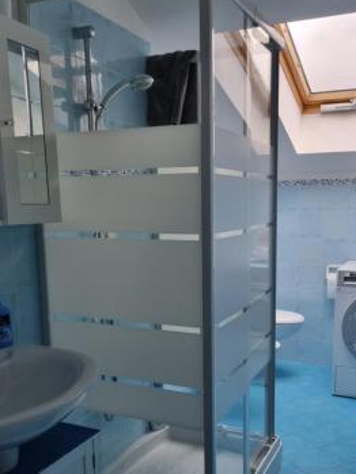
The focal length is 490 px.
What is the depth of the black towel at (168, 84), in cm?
199.0
